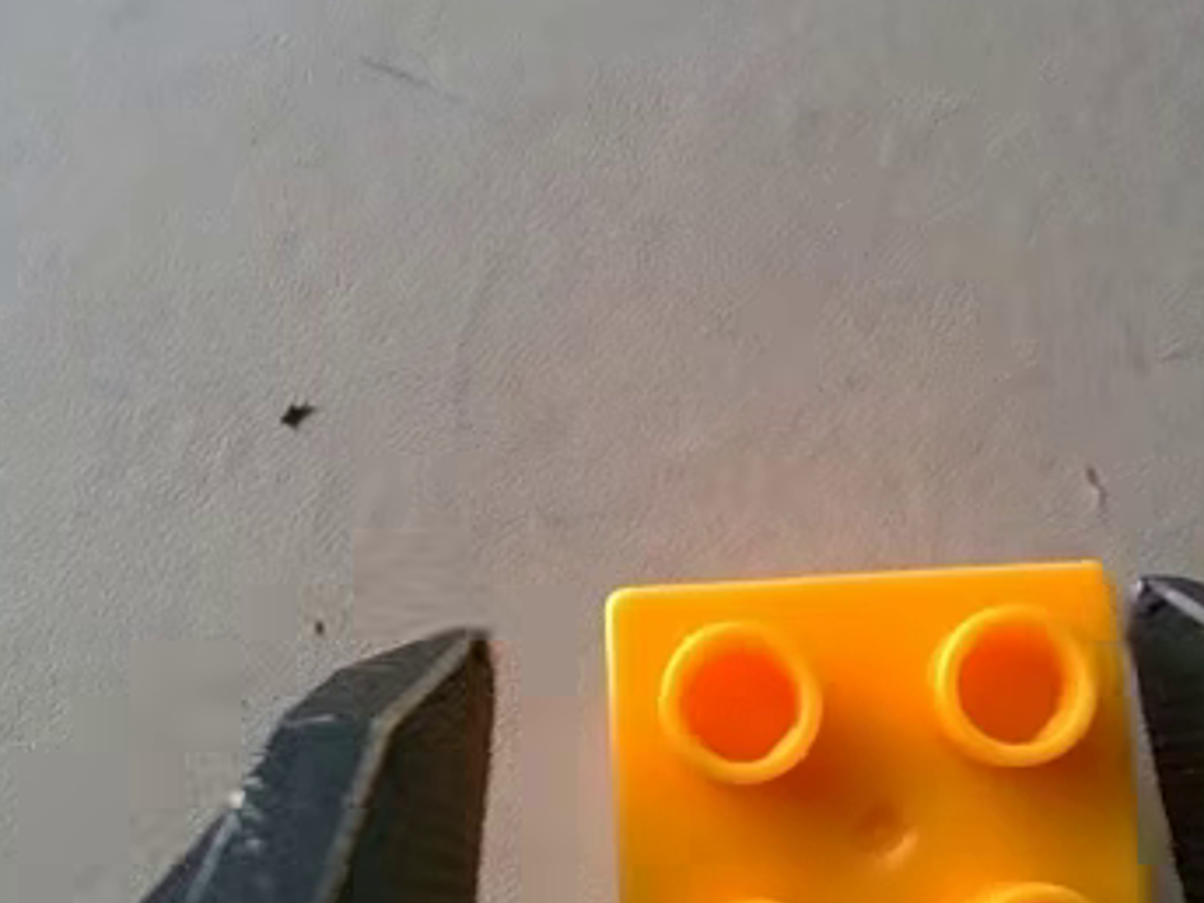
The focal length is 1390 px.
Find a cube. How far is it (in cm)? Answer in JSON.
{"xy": [883, 841], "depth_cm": 9.1}
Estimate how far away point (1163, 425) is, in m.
0.123
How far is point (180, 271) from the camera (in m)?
0.134
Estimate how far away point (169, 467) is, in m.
0.129
